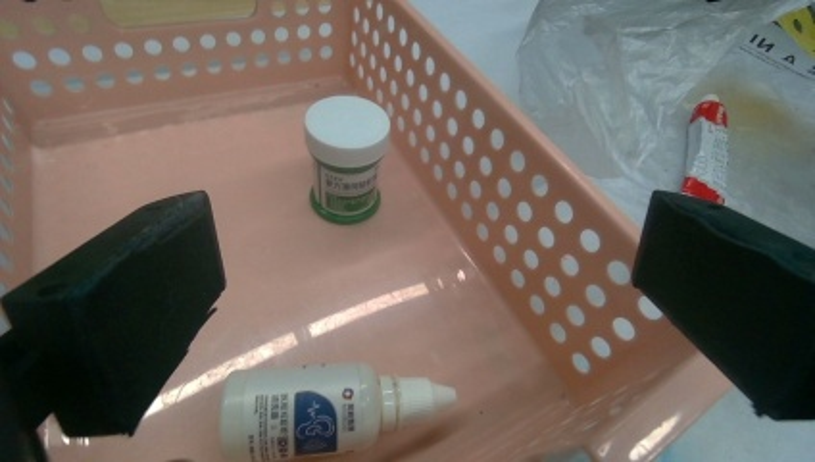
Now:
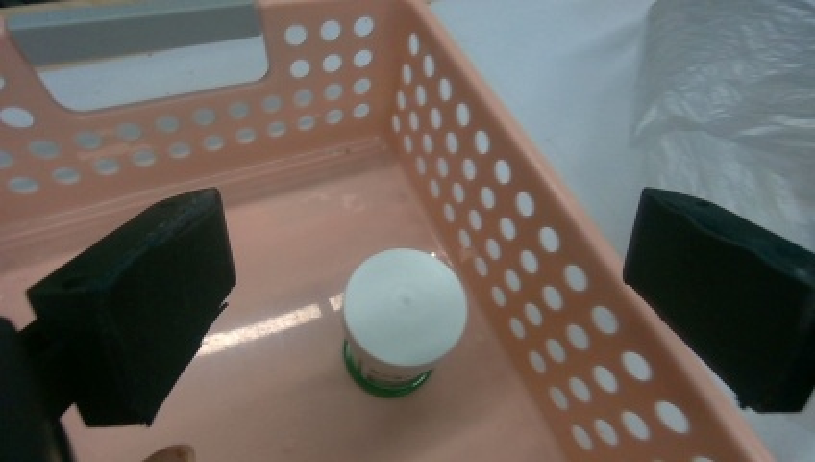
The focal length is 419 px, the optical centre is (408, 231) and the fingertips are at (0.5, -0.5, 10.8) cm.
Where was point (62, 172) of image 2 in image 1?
[102, 77]
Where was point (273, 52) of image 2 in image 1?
out of view
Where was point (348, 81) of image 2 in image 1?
[315, 24]
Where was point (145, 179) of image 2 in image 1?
[163, 92]
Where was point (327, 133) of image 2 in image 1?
[300, 69]
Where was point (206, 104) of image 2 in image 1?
[210, 31]
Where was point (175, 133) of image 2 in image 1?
[186, 54]
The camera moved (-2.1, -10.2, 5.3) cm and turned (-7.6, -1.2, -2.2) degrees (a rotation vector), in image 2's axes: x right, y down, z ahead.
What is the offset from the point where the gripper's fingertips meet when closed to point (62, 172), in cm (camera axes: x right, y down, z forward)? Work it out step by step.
Same point in image 1: (102, 77)
Lens distortion: small
With the camera's turn undone = (102, 77) rotated by (7.6, 1.2, 2.2) degrees = (104, 1)
Parallax in y = 1 - 172 = -171 px
Pixels from centre = 1 - 231 = -230 px
Depth = (focal length * move down - pixels from centre * move ahead) / parallax = (419 * (-10.2) - (-230) * 5.3) / (-171) = (-4273.8 - (-1219)) / (-171) = -3054.8 / (-171) = 17.9 cm
Right of the camera ~ -15.0 cm
Down from the camera ~ -2.5 cm
From the fingertips = (right, down, depth) - fingertips = (-15.0, -2.5, 17.9) - (0.5, -0.5, 10.8) = (-15.5, -2.0, 7.1) cm
If I closed now, would that point be between the fingertips? no
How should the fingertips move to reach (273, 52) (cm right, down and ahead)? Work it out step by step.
Same point in image 1: out of view, so can't triangulate
Estimated depth ~ 17.5 cm
Right of the camera = (x - centre x) * depth / focal length = (273 - 408) * 17.5 / 419 = -5.6 cm
Down from the camera = (y - centre y) * depth / focal length = (52 - 231) * 17.5 / 419 = -7.5 cm
From the fingertips = (right, down, depth) - fingertips = (-5.6, -7.5, 17.5) - (0.5, -0.5, 10.8) = (-6.1, -7.0, 6.7) cm
If I closed now, would that point be between the fingertips? no
